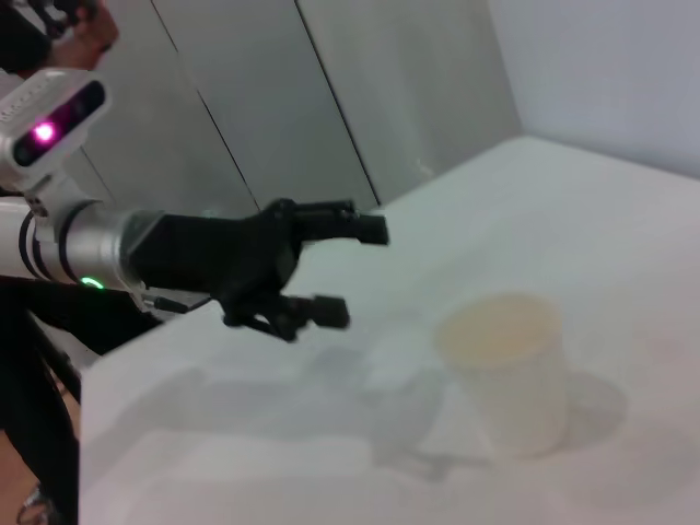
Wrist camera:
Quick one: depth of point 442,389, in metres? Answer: 0.482 metres.
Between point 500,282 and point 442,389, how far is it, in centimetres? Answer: 13.0 centimetres.
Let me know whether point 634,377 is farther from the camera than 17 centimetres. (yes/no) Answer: Yes.
